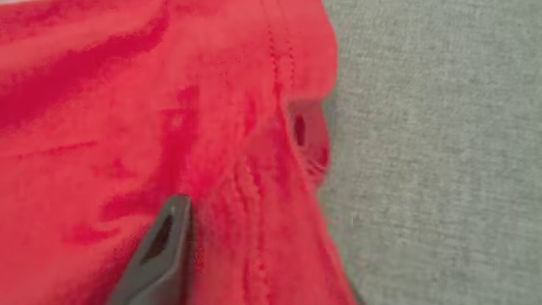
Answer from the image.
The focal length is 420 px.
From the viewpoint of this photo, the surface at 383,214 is 4.1 in away.
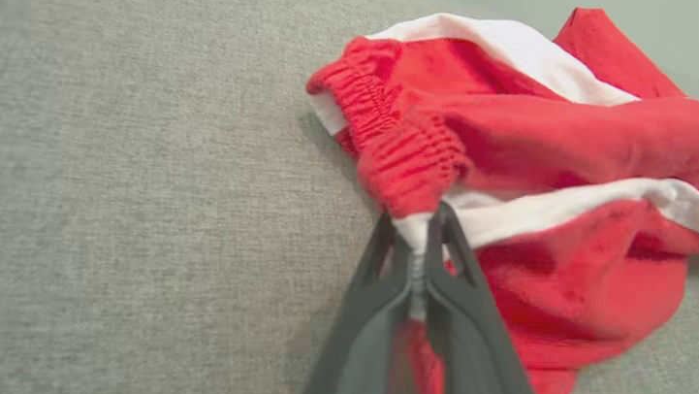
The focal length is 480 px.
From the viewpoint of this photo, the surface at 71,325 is 4.9 in away.
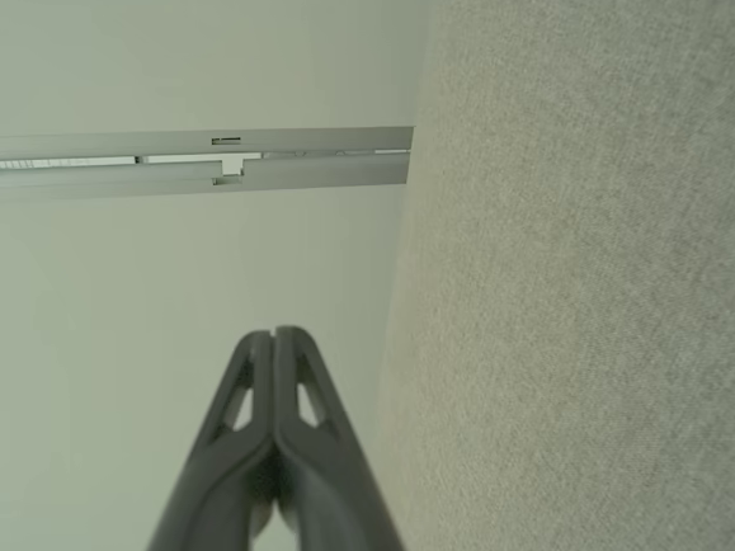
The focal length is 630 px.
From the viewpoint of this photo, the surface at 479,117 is 12.5 in away.
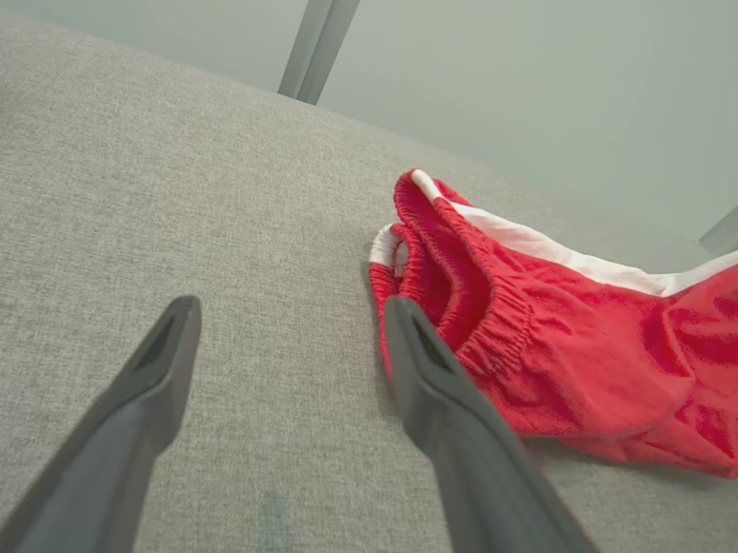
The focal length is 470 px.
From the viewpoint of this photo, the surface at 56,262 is 6.3 in away.
